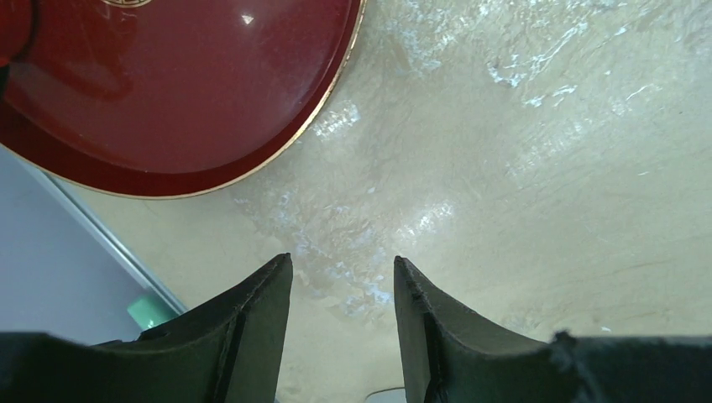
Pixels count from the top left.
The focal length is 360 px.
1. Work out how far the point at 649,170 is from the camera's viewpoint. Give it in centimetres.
~22.2 cm
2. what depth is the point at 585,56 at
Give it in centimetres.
~20.2 cm
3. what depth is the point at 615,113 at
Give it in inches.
~8.3 in
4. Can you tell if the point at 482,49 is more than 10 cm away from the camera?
yep
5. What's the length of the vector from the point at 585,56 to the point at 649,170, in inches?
~3.3 in
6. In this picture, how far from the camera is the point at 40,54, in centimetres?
~23.3 cm
